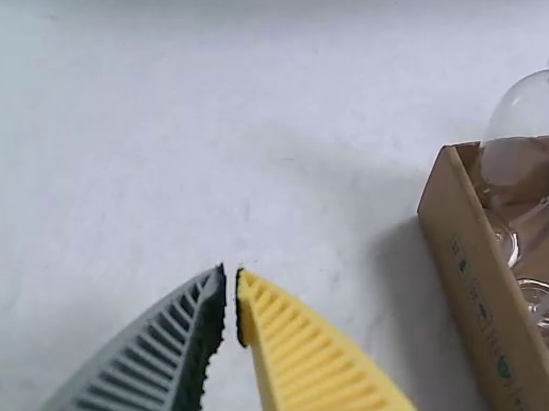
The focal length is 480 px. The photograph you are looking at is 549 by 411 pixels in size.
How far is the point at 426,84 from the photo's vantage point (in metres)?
0.312

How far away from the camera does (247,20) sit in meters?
0.368

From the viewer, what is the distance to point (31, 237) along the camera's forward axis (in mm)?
255

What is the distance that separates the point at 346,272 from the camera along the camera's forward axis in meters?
0.230

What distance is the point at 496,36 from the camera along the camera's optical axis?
33.8 centimetres

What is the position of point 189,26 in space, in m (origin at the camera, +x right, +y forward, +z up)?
(-0.065, 0.370, 0.138)

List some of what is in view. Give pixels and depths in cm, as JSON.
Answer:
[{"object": "box", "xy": [480, 281], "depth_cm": 18.9}]

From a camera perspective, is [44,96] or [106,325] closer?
[106,325]

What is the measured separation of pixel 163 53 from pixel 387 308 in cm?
24.4

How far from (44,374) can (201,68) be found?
218mm

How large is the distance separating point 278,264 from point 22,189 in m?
0.159

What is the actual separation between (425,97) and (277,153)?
0.102 meters

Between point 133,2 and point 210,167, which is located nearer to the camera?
point 210,167

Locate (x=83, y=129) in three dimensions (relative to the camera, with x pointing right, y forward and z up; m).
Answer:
(-0.122, 0.305, 0.049)

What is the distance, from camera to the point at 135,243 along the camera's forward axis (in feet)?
0.812

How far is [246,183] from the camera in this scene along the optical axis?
268 millimetres

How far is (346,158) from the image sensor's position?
27.4 cm
